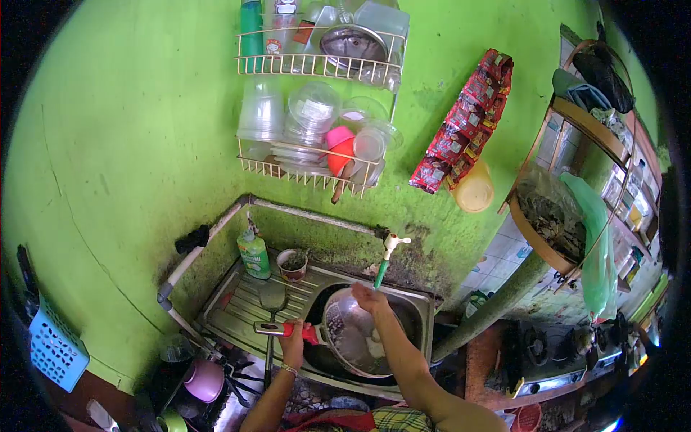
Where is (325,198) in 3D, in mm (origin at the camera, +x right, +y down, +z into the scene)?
(-43, -71, 632)

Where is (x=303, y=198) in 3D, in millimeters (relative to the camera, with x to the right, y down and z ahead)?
(-109, -73, 654)

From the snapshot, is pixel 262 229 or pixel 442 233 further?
pixel 262 229

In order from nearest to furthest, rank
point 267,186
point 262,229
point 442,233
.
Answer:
point 442,233
point 267,186
point 262,229

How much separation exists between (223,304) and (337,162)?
0.595 m

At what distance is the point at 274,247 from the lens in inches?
34.74

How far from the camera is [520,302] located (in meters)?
0.790

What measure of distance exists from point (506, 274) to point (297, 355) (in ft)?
2.775

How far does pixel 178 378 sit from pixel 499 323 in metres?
1.433

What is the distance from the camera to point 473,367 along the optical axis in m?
0.681

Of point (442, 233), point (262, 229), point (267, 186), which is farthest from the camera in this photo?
point (262, 229)

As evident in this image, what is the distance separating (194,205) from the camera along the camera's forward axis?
492 millimetres

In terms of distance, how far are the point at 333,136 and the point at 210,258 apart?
1.717 ft

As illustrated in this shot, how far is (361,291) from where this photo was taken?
64.0 centimetres

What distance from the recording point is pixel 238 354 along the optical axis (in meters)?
0.817

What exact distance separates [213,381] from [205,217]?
454mm

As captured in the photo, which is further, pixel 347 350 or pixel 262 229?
pixel 262 229

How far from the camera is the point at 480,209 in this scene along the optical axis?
419 mm

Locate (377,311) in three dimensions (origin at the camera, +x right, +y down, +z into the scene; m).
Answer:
(0.097, 0.228, 0.529)

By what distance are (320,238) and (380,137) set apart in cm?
43.9

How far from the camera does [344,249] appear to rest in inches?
29.10

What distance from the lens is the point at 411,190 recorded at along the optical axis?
541 mm
